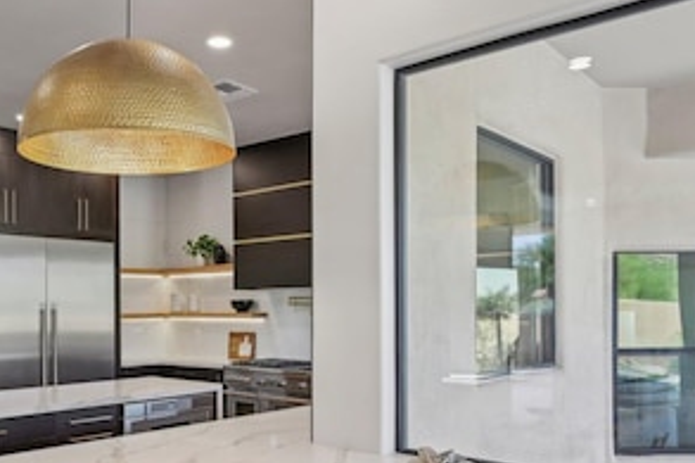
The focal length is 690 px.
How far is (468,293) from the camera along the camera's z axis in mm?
2812

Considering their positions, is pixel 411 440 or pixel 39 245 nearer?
pixel 411 440

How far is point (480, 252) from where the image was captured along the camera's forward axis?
291 centimetres

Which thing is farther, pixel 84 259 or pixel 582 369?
pixel 84 259

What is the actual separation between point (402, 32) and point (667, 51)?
777 millimetres

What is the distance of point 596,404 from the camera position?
2.62 meters

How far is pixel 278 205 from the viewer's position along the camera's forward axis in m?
5.92

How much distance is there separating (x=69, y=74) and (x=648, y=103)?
188 cm

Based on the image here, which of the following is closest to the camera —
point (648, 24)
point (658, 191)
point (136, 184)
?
point (648, 24)

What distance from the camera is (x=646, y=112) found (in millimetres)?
2608

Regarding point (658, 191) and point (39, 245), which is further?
point (39, 245)

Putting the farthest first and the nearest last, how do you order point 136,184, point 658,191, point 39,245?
point 136,184 > point 39,245 > point 658,191

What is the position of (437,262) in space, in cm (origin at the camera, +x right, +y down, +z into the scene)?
(32, 13, 271)

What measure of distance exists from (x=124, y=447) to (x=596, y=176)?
2000mm

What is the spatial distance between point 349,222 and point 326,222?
0.10 m

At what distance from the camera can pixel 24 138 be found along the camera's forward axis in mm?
1721

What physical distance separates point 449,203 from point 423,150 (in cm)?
26

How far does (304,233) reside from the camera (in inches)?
224

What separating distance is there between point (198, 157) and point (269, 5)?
1596 millimetres

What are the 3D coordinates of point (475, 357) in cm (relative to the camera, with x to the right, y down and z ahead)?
(48, 50, 275)

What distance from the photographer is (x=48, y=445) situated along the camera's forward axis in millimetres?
3112

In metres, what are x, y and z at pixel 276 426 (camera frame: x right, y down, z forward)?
(-0.31, 0.85, 2.94)

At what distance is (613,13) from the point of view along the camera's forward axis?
2.21 meters
